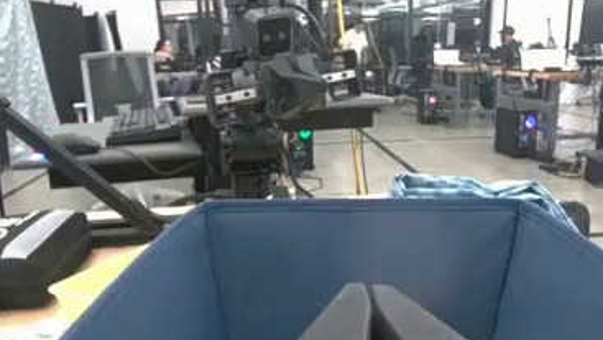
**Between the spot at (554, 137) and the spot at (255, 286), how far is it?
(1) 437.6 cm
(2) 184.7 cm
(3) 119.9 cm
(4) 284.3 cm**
(1) 437.6 cm

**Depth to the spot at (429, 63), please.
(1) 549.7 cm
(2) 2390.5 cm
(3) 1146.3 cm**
(1) 549.7 cm

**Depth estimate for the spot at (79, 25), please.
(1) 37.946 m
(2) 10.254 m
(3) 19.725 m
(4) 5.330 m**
(4) 5.330 m

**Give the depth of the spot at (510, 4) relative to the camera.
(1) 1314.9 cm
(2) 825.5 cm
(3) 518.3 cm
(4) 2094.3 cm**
(3) 518.3 cm

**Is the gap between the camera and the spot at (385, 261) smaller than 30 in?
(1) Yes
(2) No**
(1) Yes

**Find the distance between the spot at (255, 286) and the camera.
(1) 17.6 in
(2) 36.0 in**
(1) 17.6 in

